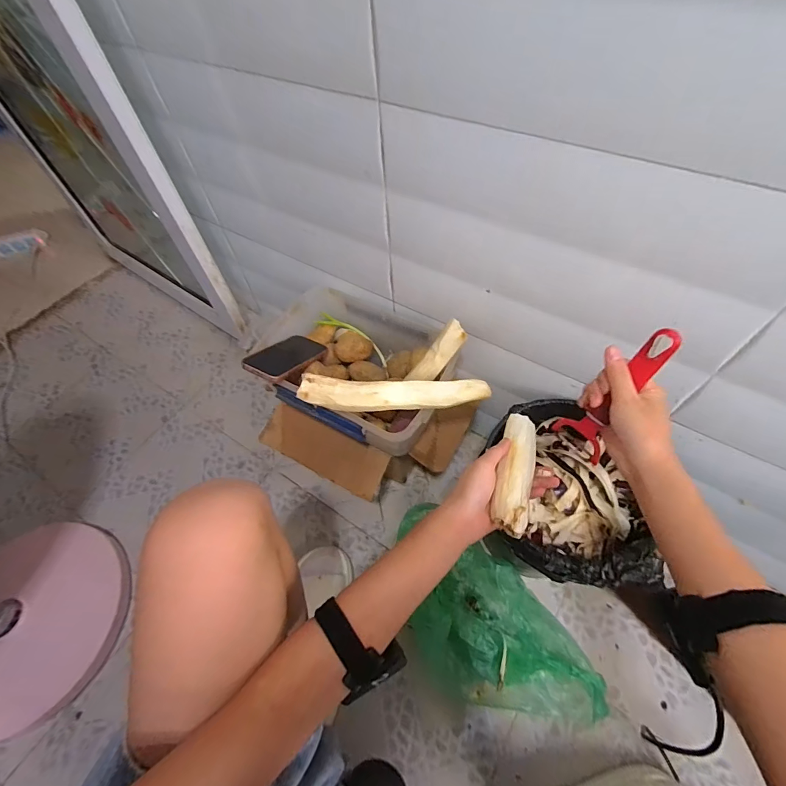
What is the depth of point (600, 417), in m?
0.39
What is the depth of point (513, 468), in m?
0.44
